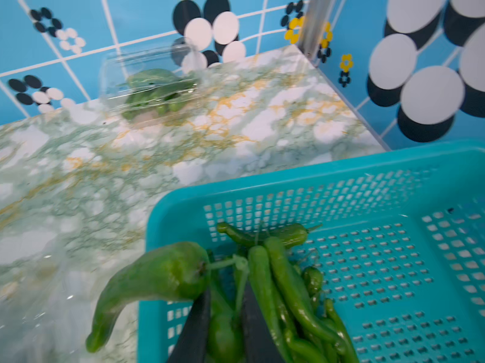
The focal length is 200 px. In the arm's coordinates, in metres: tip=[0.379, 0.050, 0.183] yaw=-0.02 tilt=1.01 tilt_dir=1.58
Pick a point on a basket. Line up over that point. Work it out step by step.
Basket: pixel (293, 185)
Spot straight below the gripper: (222, 303)
Gap right in the picture ≈ 0.070 m
Gap up in the picture ≈ 0.091 m
Picture right, in the arm's axes = (cos(yaw), sin(yaw)) = (cos(-0.02), sin(-0.02)) = (1.000, -0.020)
Picture up, in the arm's axes = (-sin(yaw), cos(yaw)) = (0.020, 1.000)
Move = gap right * picture right + gap up * picture up = 0.070 * (1.000, -0.020) + 0.091 * (0.020, 1.000) = (0.072, 0.090) m
Target = tip + move = (0.379, 0.050) + (0.072, 0.090) = (0.451, 0.140) m
Length of the move = sqrt(0.072^2 + 0.090^2) = 0.115 m
Lined up already (within 0.02 m)? 0.115 >= 0.02, so no
